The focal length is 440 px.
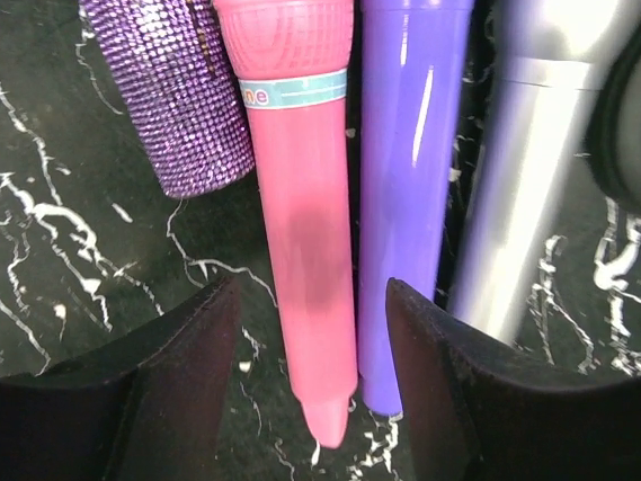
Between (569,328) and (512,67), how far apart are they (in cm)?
14.8

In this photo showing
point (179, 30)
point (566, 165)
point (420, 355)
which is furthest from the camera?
point (566, 165)

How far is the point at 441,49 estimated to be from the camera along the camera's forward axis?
0.453ft

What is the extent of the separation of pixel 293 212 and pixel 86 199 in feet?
0.306

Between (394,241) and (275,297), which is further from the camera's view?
(275,297)

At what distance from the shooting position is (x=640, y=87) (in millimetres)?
168

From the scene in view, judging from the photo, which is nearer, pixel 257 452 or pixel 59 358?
pixel 59 358

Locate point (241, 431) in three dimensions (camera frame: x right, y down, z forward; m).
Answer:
(-0.043, 0.104, 0.240)

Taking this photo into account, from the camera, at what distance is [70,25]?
0.521 ft

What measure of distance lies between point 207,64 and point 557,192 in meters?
0.133

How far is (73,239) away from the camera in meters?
0.191

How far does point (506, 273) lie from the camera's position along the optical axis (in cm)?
17.9

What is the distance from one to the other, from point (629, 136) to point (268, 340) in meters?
0.181

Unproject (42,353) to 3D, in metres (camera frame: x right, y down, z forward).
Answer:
(-0.135, 0.055, 0.212)

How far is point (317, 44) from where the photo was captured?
0.437ft

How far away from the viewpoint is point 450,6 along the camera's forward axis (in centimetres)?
13.2

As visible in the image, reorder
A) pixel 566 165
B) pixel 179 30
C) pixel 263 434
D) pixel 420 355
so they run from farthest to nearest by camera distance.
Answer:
pixel 263 434
pixel 566 165
pixel 179 30
pixel 420 355

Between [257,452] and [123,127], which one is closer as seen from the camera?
[123,127]

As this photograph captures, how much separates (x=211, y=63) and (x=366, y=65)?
2.02 inches

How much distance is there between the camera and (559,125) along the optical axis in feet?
0.498

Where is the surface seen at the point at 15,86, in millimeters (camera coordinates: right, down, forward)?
(-117, -59, 165)

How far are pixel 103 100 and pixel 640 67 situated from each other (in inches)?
8.15

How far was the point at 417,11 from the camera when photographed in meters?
0.133
